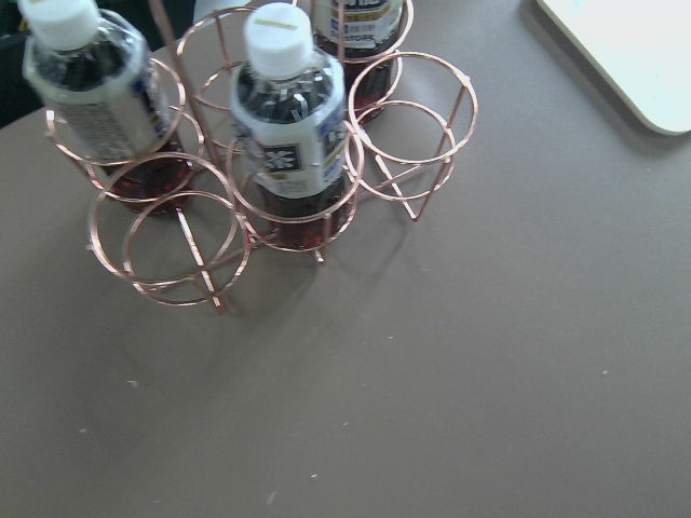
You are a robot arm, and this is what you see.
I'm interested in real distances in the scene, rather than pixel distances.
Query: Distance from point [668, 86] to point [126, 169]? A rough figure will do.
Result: approximately 51 cm
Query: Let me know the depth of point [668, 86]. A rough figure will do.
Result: approximately 49 cm
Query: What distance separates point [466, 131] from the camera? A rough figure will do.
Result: approximately 47 cm
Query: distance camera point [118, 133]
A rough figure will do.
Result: approximately 34 cm
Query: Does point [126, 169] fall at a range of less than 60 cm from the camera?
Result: yes
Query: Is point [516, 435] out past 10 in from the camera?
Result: yes
